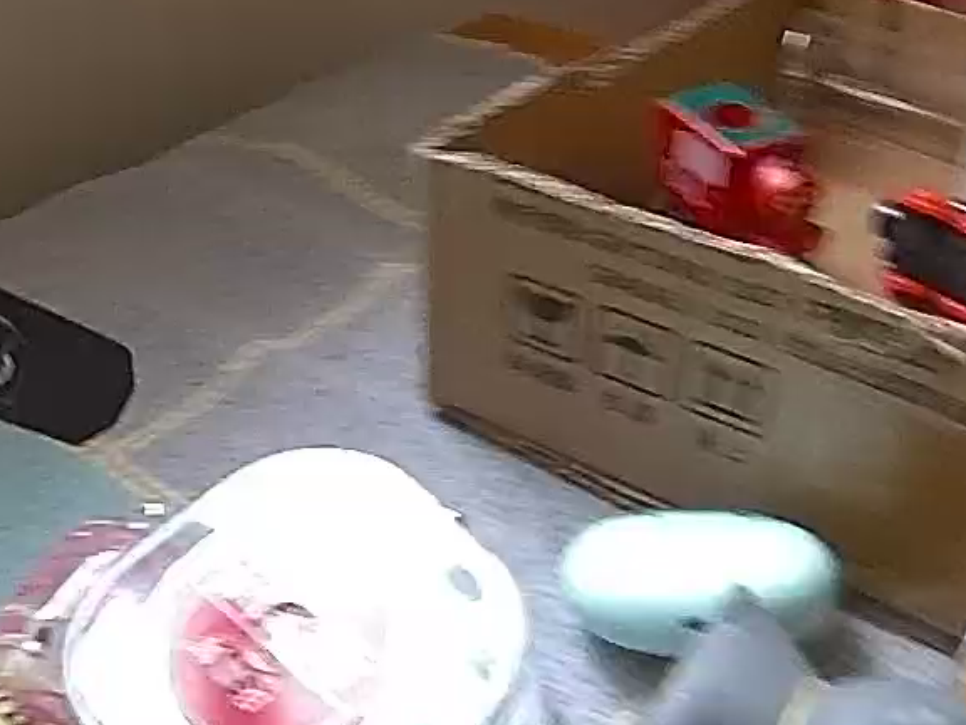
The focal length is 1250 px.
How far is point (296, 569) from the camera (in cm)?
22.2
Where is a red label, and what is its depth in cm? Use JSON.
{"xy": [306, 677], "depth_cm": 20.9}
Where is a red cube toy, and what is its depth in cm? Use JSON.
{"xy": [728, 150], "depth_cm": 31.7}
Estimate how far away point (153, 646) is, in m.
0.22
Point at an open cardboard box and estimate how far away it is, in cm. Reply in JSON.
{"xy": [877, 408], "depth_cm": 24.5}
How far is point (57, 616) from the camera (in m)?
0.25
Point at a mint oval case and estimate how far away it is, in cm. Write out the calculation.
Pixel: (700, 576)
Endpoints: (564, 595), (839, 567)
Apparent size = sqrt((839 - 564)^2 + (595 - 567)^2) = 276 px
Real size: about 6.0 cm
Depth = focal length * real size / apparent size = 1250 * 6.0 / 276 = 27.2 cm
